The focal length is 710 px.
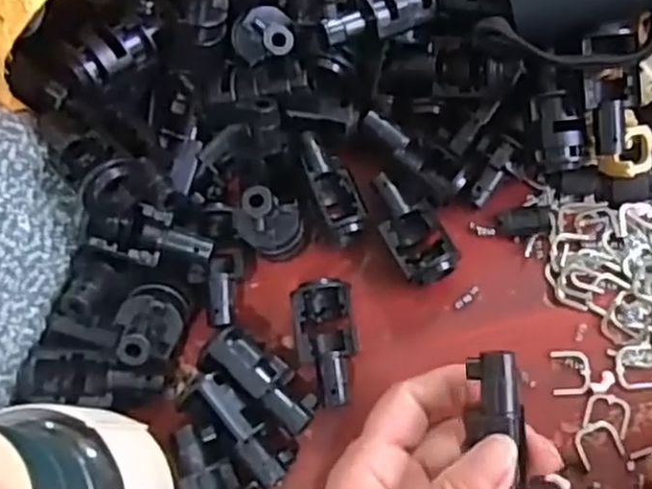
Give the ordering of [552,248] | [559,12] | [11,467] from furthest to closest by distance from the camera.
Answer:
[552,248] > [559,12] > [11,467]

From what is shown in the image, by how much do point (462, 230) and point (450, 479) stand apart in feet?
0.42

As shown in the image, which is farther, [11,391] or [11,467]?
[11,391]

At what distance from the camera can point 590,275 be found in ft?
1.02

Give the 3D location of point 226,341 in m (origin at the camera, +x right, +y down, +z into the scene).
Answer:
(-0.040, 0.040, 0.303)

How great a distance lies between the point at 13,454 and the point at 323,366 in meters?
0.12

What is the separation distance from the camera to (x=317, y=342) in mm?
313

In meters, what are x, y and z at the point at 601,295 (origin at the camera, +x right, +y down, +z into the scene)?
(0.124, 0.023, 0.308)

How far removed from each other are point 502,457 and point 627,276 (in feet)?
0.41

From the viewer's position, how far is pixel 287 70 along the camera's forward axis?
310mm

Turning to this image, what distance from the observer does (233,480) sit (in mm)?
302

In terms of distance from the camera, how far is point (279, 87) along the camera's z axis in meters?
0.31

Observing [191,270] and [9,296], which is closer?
[9,296]

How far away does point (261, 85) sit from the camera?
31.3cm

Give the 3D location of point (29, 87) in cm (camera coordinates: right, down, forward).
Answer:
(-12.7, -6.8, 32.4)

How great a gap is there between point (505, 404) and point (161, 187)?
0.16 meters

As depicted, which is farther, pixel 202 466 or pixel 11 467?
pixel 202 466

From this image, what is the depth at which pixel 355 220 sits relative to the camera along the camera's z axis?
316 mm

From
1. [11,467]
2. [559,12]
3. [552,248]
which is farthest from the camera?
[552,248]

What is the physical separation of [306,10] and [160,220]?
0.11 m

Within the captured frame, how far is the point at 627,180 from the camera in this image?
0.31 metres

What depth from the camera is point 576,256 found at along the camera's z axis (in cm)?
31.3

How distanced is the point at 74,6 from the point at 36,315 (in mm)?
128
